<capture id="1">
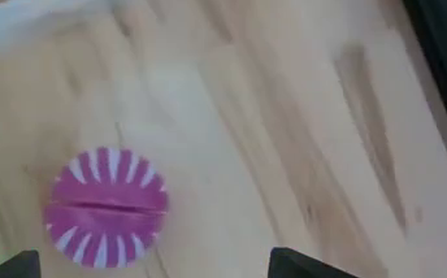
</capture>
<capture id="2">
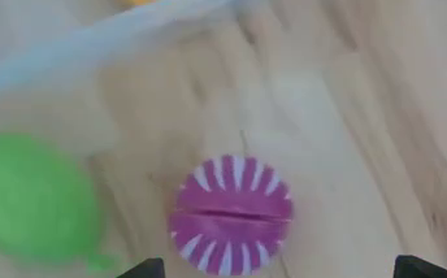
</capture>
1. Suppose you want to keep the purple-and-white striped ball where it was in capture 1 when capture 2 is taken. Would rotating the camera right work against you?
No
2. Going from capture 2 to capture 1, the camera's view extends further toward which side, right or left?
Right
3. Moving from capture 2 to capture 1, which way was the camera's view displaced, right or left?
Right
